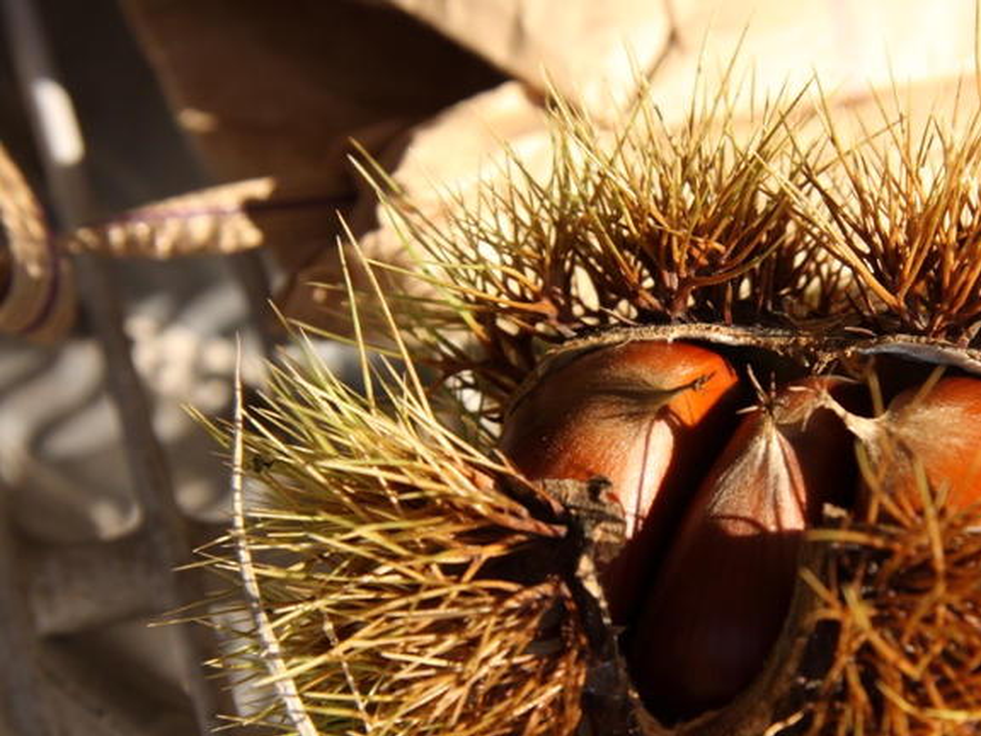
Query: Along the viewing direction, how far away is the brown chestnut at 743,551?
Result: ~0.088 meters
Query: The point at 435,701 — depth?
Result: ~0.090 meters
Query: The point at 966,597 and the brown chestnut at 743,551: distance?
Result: ~0.017 meters
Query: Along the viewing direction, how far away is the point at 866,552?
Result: ~0.079 meters
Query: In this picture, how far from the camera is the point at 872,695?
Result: ~0.080 meters
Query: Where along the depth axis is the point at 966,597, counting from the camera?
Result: ~0.077 meters
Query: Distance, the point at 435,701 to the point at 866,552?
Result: ~0.032 meters
